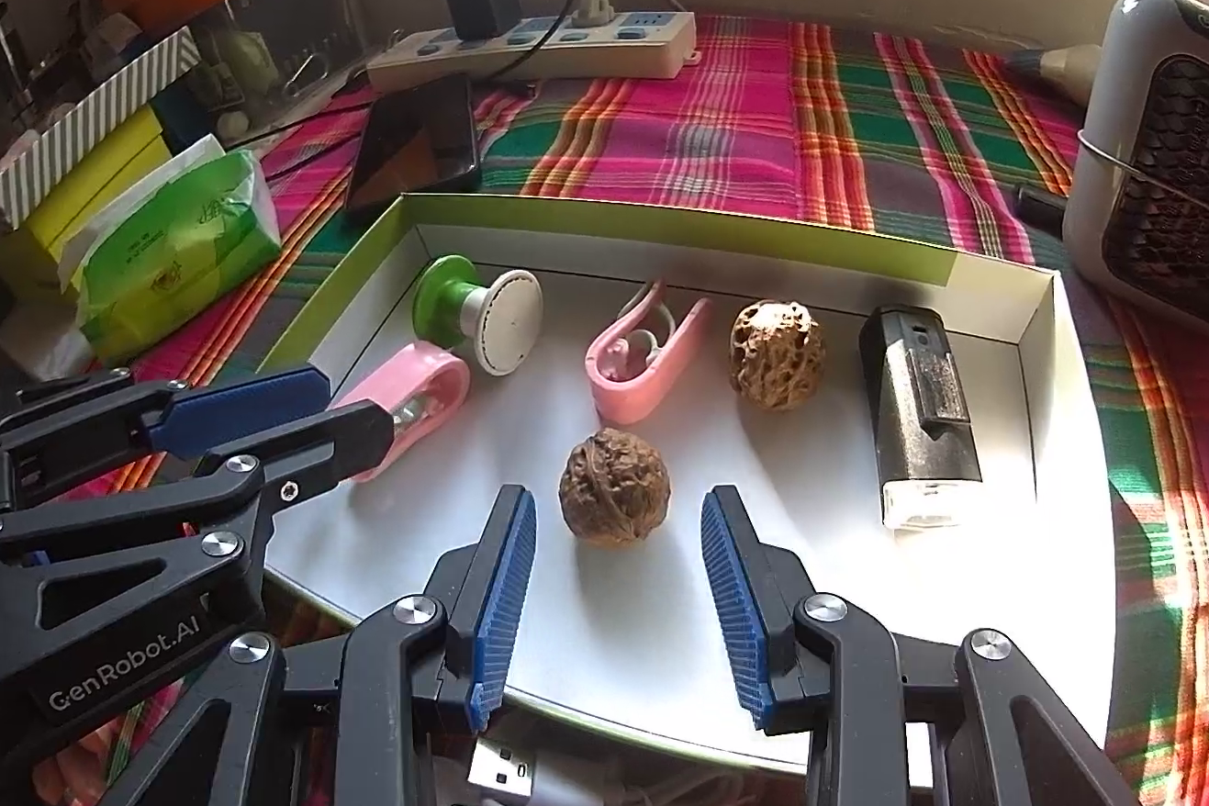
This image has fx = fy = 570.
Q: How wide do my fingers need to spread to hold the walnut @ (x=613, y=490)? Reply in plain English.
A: roughly 2.8 cm
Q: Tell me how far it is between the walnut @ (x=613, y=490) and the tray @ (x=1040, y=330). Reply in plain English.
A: Close to 14.5 cm.
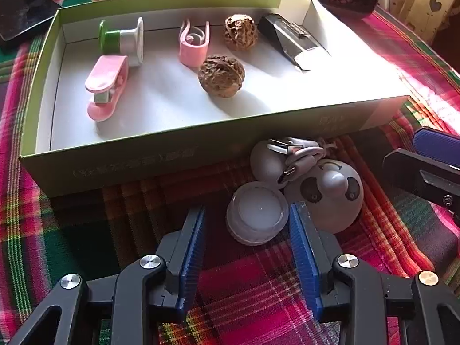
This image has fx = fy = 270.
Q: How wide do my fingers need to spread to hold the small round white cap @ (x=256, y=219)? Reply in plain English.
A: roughly 2.8 cm
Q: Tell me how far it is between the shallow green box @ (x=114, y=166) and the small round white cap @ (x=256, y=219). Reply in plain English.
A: Close to 6.9 cm.
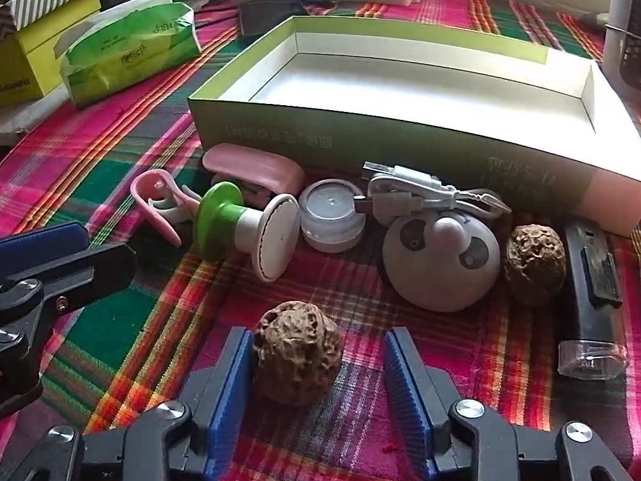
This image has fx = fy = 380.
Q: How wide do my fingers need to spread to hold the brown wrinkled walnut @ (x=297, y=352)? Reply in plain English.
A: roughly 2.7 cm
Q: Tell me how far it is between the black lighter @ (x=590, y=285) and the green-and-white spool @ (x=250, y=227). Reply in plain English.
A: Close to 12.7 cm.
